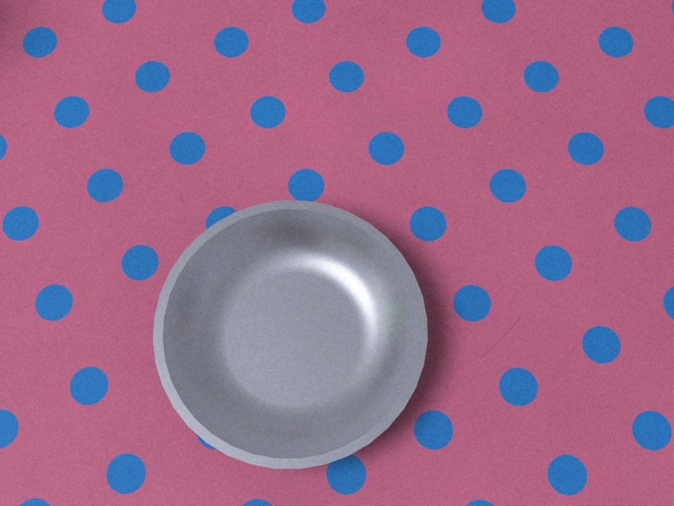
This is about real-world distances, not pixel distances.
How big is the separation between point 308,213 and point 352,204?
23mm

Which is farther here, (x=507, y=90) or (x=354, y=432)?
(x=507, y=90)

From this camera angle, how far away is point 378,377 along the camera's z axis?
304 mm

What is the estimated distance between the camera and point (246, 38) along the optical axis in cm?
34.8

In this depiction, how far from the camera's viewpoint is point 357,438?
0.948ft

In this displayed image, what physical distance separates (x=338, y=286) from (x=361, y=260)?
1.2cm

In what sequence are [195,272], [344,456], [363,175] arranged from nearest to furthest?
[344,456]
[195,272]
[363,175]

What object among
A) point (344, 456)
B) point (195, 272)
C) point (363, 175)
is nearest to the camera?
point (344, 456)

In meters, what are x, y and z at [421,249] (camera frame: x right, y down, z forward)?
(0.028, -0.001, 0.324)

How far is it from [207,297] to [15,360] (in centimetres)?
6.5

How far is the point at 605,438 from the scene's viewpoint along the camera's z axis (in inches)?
12.00

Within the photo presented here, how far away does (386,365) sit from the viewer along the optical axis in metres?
0.304

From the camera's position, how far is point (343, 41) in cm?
34.7

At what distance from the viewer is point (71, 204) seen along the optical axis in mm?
329

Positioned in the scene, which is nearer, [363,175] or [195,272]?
[195,272]

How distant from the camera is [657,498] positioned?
0.299 m

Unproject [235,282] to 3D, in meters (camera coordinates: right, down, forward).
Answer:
(-0.033, 0.009, 0.316)

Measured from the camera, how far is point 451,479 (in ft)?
0.989

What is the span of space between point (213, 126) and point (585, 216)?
13.0cm

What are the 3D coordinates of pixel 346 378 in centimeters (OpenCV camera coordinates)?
(0.3, 3.9, 30.7)

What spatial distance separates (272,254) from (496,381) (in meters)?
0.083
